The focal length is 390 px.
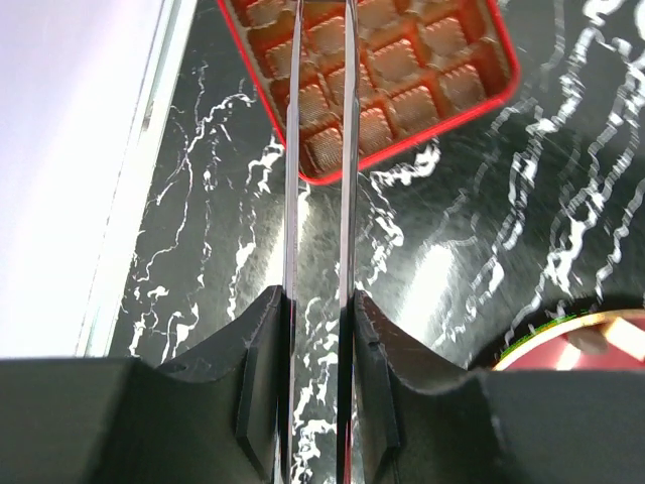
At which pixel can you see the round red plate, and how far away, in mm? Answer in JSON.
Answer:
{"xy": [625, 345], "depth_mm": 344}

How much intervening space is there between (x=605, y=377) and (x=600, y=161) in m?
0.385

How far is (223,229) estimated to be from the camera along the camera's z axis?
0.387 m

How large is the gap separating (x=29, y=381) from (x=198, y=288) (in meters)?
0.384

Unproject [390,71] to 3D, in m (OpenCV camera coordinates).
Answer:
(0.058, -0.151, 0.339)

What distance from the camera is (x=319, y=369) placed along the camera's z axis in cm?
40.0

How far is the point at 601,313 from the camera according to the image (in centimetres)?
33.8

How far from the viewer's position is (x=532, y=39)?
330 millimetres

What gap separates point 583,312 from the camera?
361 mm

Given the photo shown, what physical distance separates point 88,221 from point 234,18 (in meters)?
0.241

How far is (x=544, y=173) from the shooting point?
0.346m

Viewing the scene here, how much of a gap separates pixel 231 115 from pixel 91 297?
0.802 feet

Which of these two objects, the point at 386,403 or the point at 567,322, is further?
the point at 567,322

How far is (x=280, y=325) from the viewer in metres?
0.118

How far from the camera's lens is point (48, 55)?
28.1cm

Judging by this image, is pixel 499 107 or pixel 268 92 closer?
pixel 268 92

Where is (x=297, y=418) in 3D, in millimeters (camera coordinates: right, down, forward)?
(-28, 182, 412)

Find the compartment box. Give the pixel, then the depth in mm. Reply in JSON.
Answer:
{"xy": [412, 109], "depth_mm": 344}

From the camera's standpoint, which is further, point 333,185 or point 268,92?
point 333,185
